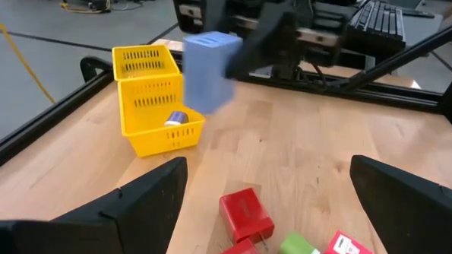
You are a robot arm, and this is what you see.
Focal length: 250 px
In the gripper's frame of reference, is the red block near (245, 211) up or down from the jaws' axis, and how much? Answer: 13.6 centimeters down
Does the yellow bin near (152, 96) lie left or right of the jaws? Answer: Left
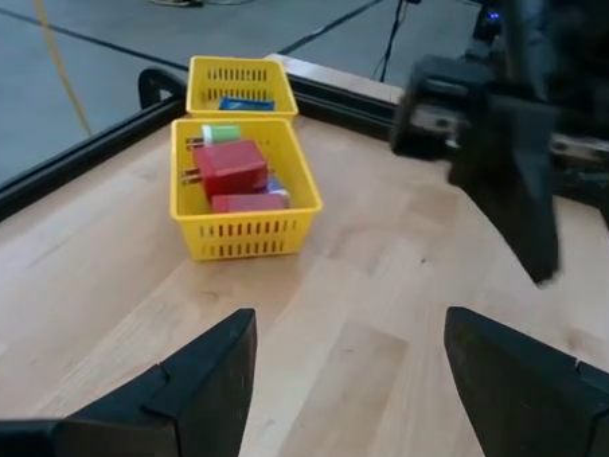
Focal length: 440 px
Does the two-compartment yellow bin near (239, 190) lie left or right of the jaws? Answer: Left
